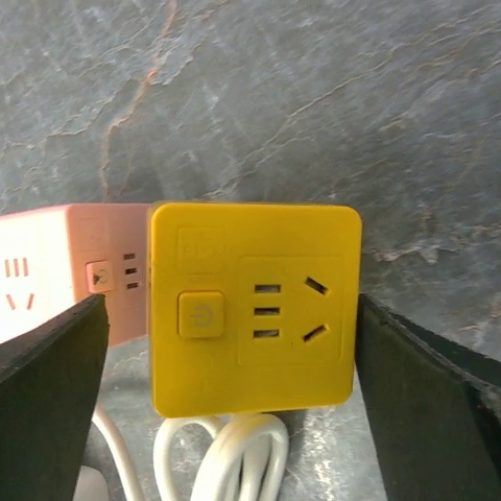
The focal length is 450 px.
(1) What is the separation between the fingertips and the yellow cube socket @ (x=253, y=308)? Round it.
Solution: 3 cm.
